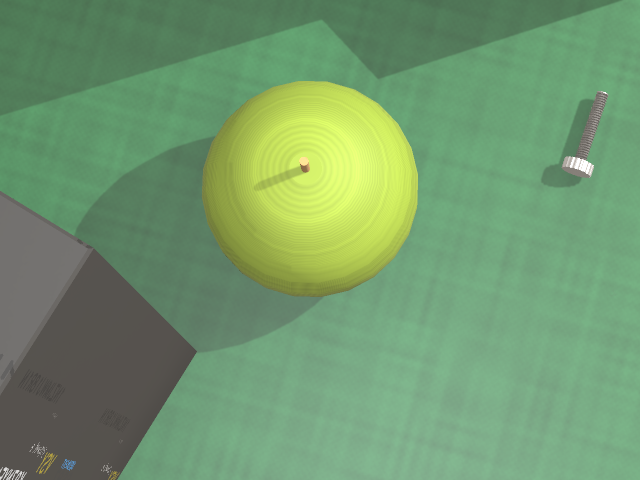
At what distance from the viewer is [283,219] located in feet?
1.737

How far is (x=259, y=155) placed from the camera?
53.2 cm

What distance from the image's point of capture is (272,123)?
0.535 m

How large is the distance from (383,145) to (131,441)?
11.9 cm

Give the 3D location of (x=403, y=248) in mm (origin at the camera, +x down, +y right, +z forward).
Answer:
(3, 26, 585)

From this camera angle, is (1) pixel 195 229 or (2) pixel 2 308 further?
(1) pixel 195 229

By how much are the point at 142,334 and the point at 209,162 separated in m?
0.082

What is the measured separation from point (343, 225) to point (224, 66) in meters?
0.092

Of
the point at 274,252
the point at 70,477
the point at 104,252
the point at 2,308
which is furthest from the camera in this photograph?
the point at 104,252

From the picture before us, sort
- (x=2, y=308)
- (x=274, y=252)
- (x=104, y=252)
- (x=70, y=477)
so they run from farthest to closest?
1. (x=104, y=252)
2. (x=274, y=252)
3. (x=70, y=477)
4. (x=2, y=308)

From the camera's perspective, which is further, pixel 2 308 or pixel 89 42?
pixel 89 42

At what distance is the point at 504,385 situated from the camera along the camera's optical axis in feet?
1.891

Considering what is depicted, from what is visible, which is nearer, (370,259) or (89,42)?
(370,259)

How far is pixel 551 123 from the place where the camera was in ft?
1.934

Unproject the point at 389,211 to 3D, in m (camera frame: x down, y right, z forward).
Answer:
(-0.008, 0.020, 0.537)

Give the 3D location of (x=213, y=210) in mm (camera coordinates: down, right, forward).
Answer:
(-9, -31, 544)

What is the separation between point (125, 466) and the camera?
577mm

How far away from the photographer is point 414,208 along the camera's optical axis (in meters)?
0.551

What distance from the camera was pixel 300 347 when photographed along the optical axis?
58.1cm

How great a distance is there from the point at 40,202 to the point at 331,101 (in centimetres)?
11.0

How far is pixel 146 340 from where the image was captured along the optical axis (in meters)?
0.492

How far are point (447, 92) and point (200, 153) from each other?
8.2 cm

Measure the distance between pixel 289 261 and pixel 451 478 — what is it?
0.301 feet
